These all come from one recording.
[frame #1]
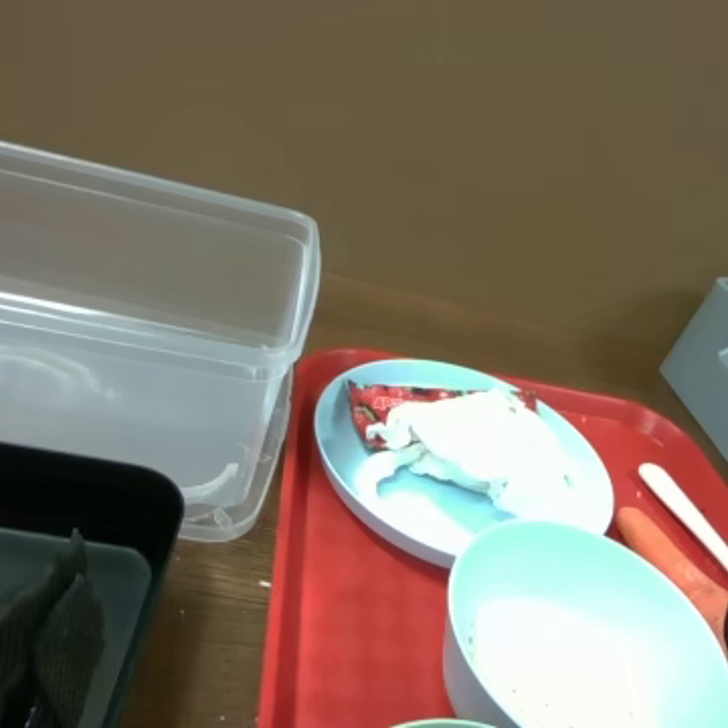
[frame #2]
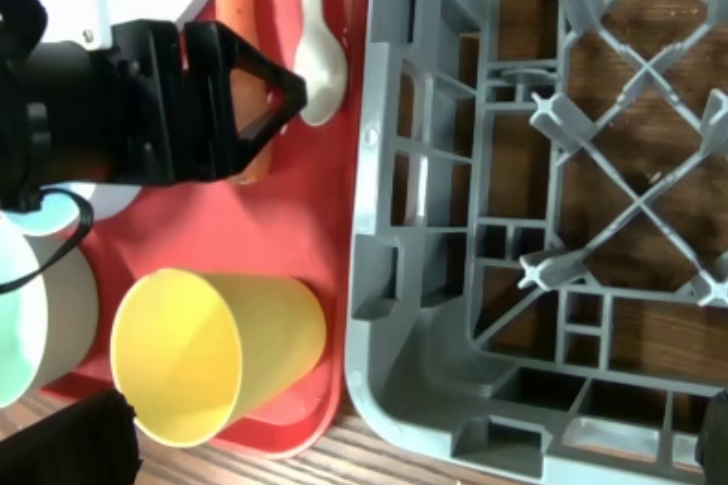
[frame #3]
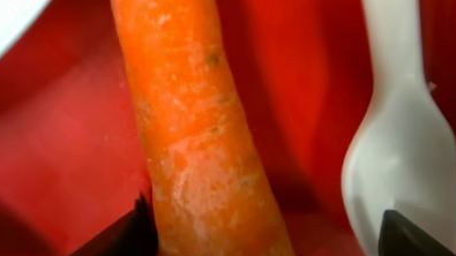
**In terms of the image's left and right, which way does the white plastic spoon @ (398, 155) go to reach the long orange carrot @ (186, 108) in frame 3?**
Left

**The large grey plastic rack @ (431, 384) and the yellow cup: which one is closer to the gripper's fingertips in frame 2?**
The large grey plastic rack

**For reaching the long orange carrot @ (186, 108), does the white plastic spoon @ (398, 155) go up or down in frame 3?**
Up

